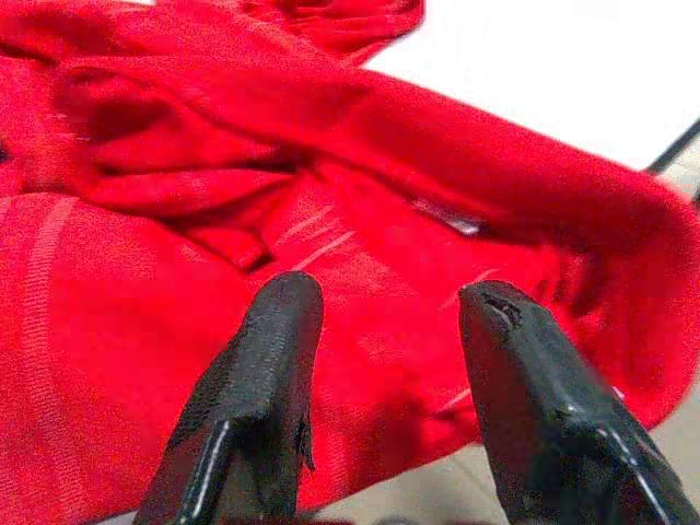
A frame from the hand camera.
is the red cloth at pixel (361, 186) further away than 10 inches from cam No.
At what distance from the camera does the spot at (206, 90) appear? 6.8 inches.
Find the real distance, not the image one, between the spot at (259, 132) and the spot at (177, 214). 2.0 inches.
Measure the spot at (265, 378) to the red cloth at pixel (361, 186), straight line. 5.6 inches.
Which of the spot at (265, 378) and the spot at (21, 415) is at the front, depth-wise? The spot at (265, 378).
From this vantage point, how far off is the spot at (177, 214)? 6.5 inches.
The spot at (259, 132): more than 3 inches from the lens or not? Yes.
